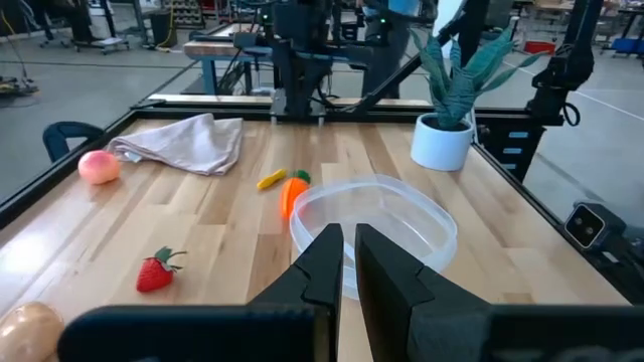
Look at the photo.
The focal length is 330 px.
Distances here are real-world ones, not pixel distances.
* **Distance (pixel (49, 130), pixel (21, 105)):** 3.68 m.
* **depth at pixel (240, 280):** 0.34 m.
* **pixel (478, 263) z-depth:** 0.37 m.
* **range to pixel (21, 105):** 3.18 m.
